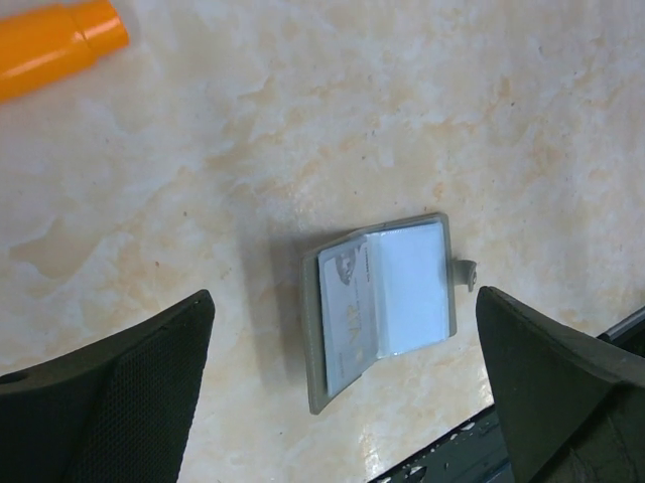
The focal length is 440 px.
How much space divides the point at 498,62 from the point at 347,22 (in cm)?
14.4

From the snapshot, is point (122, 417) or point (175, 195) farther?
point (175, 195)

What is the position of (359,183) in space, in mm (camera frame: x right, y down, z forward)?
(27, -42, 314)

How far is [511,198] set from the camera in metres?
0.379

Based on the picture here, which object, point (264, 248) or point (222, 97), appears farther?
point (264, 248)

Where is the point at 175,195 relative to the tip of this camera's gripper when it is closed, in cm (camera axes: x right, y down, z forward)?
(-9.6, -4.7, 11.5)

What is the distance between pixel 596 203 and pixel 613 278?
9.1 centimetres

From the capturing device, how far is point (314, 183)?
0.300 m

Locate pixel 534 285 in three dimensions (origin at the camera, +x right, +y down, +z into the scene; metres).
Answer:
(0.203, 0.042, 0.404)

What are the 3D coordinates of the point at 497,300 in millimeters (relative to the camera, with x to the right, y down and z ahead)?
(51, 17, 125)

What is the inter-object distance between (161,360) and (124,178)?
175 millimetres

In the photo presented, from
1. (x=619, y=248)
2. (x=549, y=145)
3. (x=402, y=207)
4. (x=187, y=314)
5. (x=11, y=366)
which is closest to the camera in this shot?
(x=187, y=314)

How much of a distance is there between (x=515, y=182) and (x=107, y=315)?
1.098 ft

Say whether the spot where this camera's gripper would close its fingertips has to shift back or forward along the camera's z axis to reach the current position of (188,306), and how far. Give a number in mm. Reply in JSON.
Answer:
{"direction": "back", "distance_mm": 23}

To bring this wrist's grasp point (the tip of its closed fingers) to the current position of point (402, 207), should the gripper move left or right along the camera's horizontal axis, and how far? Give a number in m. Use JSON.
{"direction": "right", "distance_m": 0.053}

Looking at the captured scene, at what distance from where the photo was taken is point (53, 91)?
23.4cm

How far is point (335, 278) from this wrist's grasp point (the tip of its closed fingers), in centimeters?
12.4

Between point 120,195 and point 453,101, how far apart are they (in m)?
0.251

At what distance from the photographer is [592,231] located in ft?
1.417

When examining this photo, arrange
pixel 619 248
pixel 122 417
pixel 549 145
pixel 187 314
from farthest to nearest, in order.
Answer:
pixel 619 248, pixel 549 145, pixel 187 314, pixel 122 417

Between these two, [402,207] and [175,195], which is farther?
[402,207]

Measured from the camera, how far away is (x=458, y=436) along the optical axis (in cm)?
38.0

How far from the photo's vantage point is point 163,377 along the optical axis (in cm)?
10.7

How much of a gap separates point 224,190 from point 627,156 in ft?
1.406

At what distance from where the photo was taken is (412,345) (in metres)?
0.333

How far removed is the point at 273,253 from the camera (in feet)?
0.960

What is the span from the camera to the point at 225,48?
267mm
